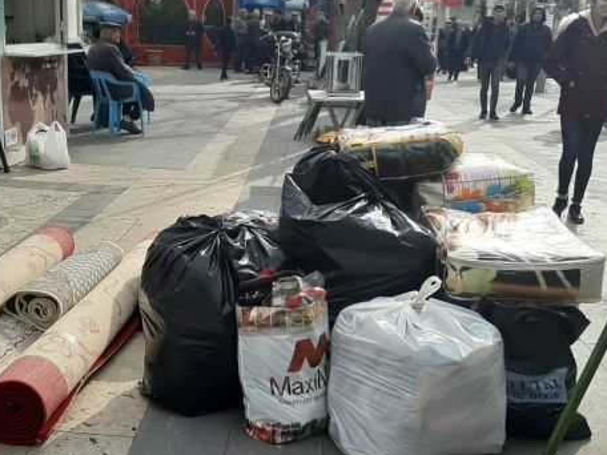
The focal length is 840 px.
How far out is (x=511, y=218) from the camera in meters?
3.80

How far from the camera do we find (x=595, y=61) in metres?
6.54

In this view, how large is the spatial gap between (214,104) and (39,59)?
675 centimetres

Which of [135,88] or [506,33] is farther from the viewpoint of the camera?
[506,33]

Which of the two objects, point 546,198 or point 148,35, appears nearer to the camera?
point 546,198

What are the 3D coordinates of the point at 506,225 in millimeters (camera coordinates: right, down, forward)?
(867, -8, 3682)

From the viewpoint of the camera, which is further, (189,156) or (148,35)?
(148,35)

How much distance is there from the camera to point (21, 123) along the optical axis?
357 inches

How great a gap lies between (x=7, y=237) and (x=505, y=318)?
13.2ft

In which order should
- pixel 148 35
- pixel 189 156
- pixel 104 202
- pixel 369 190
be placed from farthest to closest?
1. pixel 148 35
2. pixel 189 156
3. pixel 104 202
4. pixel 369 190

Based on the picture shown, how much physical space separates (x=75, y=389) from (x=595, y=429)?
7.08 feet

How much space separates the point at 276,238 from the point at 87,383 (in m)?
1.06

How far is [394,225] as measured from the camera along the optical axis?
3.54 meters

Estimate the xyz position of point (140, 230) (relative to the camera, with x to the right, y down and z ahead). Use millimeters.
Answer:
(-1226, 25, 6275)

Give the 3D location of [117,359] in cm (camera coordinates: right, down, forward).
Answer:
(-89, 64, 398)

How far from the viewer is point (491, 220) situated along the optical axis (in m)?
3.75

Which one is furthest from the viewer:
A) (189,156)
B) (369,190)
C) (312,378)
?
(189,156)

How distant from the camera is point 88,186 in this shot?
793cm

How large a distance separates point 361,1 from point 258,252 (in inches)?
424

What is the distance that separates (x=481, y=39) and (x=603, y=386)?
1135 centimetres

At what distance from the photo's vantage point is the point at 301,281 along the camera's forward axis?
3.24 meters

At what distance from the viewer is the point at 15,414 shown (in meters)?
3.12

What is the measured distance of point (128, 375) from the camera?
3.81 metres
